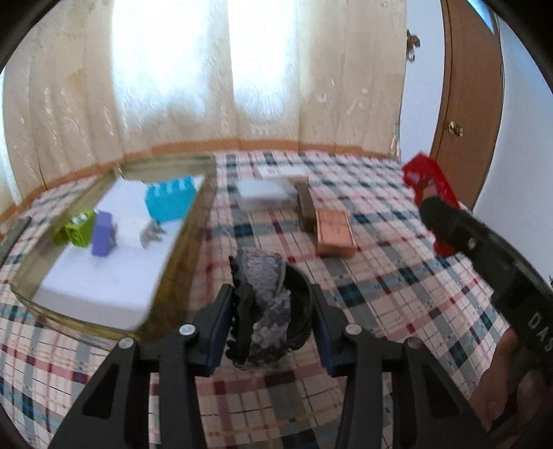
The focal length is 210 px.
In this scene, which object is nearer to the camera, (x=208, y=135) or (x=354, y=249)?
(x=354, y=249)

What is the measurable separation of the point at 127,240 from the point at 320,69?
0.51 metres

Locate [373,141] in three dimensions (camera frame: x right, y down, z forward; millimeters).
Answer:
(302, -279, 522)

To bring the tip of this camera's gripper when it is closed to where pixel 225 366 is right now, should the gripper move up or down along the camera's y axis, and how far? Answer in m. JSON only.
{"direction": "down", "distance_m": 0.055}

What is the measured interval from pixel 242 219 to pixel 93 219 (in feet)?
0.66

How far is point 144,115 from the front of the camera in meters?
0.36

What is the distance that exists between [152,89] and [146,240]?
1.250 ft

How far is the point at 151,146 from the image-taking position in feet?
1.36

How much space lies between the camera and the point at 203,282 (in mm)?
181

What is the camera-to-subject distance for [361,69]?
361mm

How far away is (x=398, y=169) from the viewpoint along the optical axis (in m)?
0.50

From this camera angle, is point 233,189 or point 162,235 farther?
point 233,189

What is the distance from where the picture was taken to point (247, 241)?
228 millimetres

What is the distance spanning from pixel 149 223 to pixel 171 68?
38.2 cm

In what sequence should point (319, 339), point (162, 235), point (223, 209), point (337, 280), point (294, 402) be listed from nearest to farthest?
point (319, 339) → point (294, 402) → point (337, 280) → point (162, 235) → point (223, 209)

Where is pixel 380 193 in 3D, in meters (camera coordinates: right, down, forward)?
(0.208, -0.081, 0.357)

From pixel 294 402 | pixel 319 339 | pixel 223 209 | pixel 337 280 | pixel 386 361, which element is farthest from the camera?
pixel 223 209

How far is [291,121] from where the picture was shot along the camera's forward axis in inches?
17.61

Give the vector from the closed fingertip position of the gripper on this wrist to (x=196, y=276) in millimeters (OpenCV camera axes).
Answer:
(-69, 3, 56)

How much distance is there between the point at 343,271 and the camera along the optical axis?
202 millimetres

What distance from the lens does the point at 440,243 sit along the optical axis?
0.304 feet

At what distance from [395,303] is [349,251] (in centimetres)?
7.3

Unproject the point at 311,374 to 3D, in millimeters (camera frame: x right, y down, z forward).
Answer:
(28, 96, 122)

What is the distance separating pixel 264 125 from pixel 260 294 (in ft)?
1.47

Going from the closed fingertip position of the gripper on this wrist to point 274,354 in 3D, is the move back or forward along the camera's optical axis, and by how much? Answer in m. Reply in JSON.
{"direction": "back", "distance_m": 0.038}

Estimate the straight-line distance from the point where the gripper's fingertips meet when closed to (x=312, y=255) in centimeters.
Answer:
9.9

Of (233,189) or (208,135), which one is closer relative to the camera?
(233,189)
